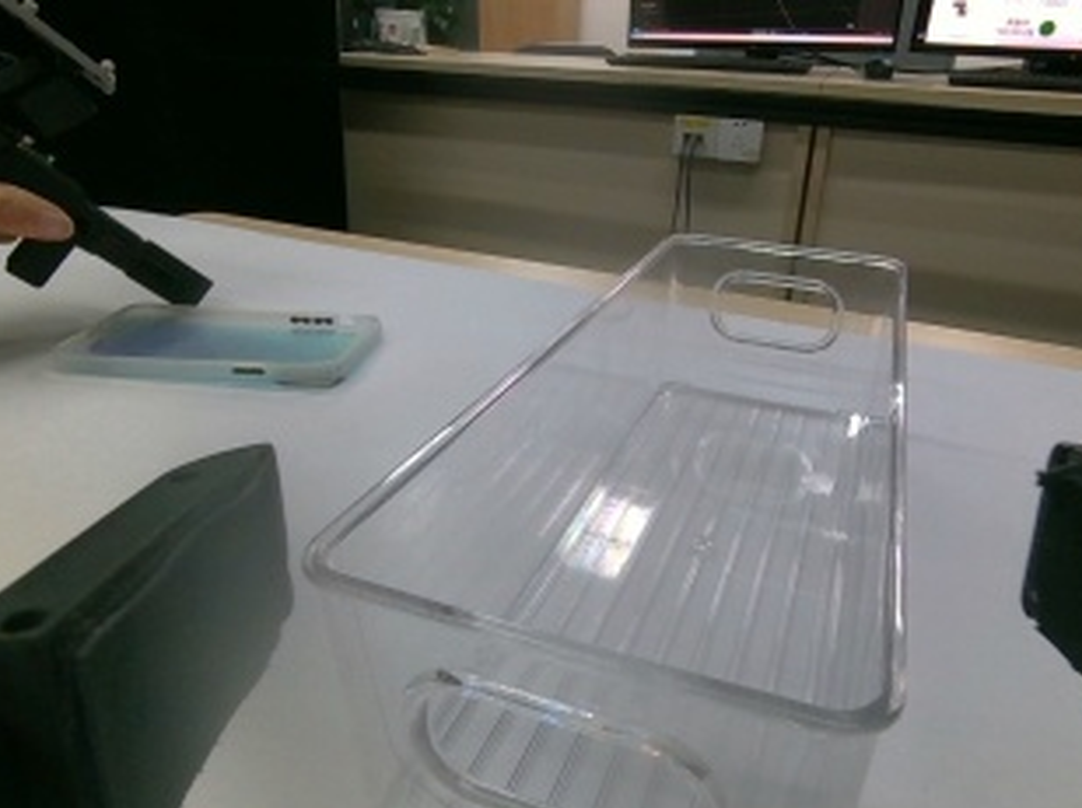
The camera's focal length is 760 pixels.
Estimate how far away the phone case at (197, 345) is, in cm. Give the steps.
Real size ≈ 15.2 cm
Edges: (69, 339), (369, 355)
Size in the image = √((369 - 69)² + (355 - 339)²) = 300 px
Distance = focal length × real size / size in the image = 760 × 15.2 / 300 = 38.5 cm
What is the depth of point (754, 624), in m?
0.229
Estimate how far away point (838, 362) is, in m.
0.333
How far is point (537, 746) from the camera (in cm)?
18.2
